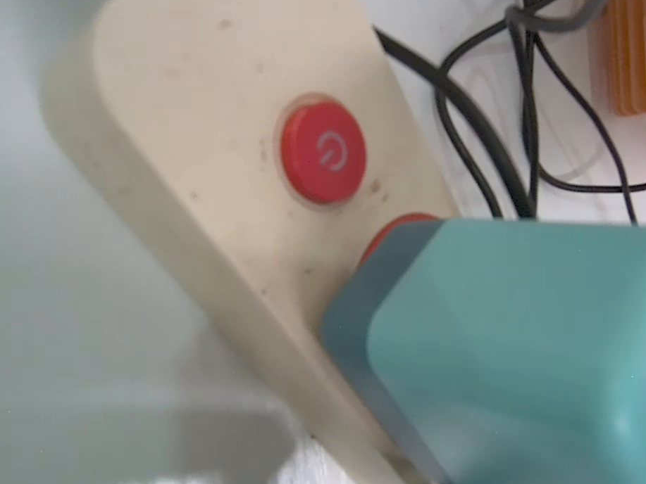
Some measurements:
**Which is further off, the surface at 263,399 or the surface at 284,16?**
the surface at 263,399

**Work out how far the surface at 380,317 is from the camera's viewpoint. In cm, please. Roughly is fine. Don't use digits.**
seven centimetres

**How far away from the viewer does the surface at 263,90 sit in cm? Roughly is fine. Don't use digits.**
seven centimetres

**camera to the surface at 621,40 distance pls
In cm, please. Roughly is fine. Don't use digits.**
nineteen centimetres

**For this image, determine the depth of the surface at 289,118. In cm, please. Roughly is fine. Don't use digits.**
seven centimetres

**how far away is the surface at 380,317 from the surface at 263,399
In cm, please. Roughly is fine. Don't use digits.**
five centimetres

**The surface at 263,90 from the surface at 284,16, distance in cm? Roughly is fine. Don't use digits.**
one centimetre

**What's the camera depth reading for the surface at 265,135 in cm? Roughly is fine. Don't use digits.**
seven centimetres

